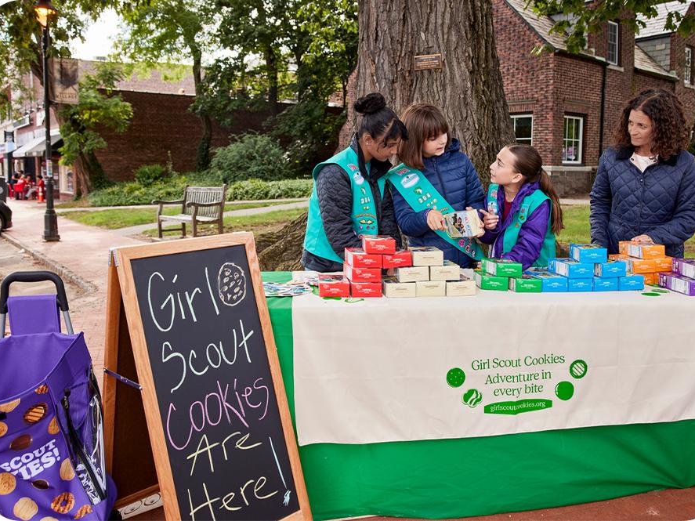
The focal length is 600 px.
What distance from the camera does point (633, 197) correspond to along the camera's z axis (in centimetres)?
377

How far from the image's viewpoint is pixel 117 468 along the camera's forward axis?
9.30ft

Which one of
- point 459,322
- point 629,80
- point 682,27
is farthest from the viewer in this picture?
point 629,80

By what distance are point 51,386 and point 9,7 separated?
10.2 metres

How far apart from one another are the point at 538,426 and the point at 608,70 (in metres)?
22.8

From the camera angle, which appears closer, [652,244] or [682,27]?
[652,244]

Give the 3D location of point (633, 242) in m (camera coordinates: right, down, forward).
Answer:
(1.66, -0.10, 3.50)

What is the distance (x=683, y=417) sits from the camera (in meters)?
3.01

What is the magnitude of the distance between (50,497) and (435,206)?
2347 millimetres

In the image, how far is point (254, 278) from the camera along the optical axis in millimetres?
2669

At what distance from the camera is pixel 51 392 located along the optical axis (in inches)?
92.1

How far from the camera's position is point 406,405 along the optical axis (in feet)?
9.13

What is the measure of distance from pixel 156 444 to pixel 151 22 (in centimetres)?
3095

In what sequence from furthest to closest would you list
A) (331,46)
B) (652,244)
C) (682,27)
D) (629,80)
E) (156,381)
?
1. (629,80)
2. (331,46)
3. (682,27)
4. (652,244)
5. (156,381)

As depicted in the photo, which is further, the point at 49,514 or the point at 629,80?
the point at 629,80

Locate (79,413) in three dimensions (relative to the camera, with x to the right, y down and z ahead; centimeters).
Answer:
(-110, 62, 248)

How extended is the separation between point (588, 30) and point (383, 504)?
353 inches

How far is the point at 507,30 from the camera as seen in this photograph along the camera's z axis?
20.9 meters

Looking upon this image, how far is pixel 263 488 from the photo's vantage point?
2508 millimetres

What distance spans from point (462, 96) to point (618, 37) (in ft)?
70.4

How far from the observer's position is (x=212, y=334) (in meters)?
2.51

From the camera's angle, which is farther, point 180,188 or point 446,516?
point 180,188

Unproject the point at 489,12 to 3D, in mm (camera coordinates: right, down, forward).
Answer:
(1273, -2230, 5413)
